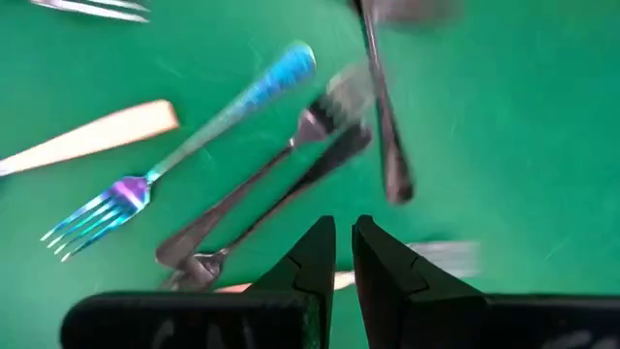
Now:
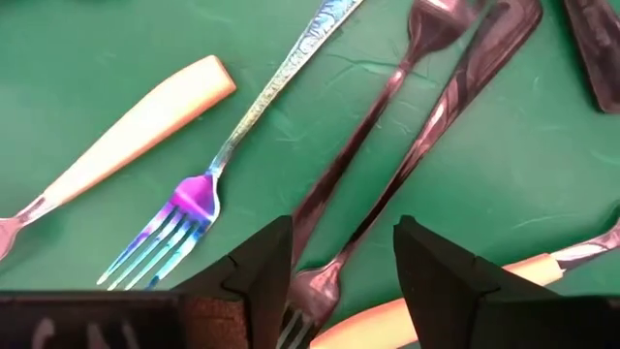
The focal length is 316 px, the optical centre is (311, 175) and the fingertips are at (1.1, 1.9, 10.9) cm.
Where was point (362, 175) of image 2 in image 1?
[249, 205]
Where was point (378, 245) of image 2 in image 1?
[250, 246]
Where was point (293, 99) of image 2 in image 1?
[216, 145]
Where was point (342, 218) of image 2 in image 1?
[232, 226]
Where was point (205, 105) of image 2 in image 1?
[152, 135]
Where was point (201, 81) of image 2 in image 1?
[153, 117]
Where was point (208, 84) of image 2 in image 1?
[157, 122]
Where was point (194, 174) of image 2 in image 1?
[133, 175]
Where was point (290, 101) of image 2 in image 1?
[214, 146]
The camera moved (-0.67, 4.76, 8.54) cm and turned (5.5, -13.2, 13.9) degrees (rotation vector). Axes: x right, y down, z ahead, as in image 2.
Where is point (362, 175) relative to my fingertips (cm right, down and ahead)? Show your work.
Same point in image 1: (249, 205)
Lens distortion: small
Without the rotation = (249, 205) rotated by (-5.5, 13.2, -13.9) degrees = (334, 240)
Disparity in y = 240 - 175 = 65 px
Pixels from centre = 240 - 175 = 65 px
Depth = (focal length × move down - pixels from centre × move ahead) / disparity = (316 × 4.76 - 65 × 8.54) / 65 = (1504.16 - 555.1) / 65 = 949.06 / 65 = 14.6 cm
Right of the camera = (x - centre x) × depth / focal length = (362 - 311) × 14.6 / 316 = 2.4 cm
Down from the camera = (y - centre y) × depth / focal length = (175 - 175) × 14.6 / 316 = 0.0 cm
Offset = (right, down, depth) - fingertips = (2.4, 0.0, 14.6) - (1.1, 1.9, 10.9) = (1.3, -1.9, 3.7) cm
Would the fingertips close on that exact spot? no
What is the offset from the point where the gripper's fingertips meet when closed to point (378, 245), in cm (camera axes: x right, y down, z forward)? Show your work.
Same point in image 1: (250, 246)
Lens distortion: small
Without the rotation = (250, 246) rotated by (-5.5, 13.2, -13.9) degrees = (345, 282)
Disparity in y = 282 - 245 = 37 px
Pixels from centre = 282 - 175 = 107 px
Depth = (focal length × move down - pixels from centre × move ahead) / disparity = (316 × 4.76 - 107 × 8.54) / 37 = (1504.16 - 913.78) / 37 = 590.38 / 37 = 16.0 cm
Right of the camera = (x - centre x) × depth / focal length = (378 - 311) × 16.0 / 316 = 3.4 cm
Down from the camera = (y - centre y) × depth / focal length = (245 - 175) × 16.0 / 316 = 3.5 cm
Offset = (right, down, depth) - fingertips = (3.4, 3.5, 16.0) - (1.1, 1.9, 10.9) = (2.3, 1.6, 5.1) cm
Would the fingertips close on that exact spot? no
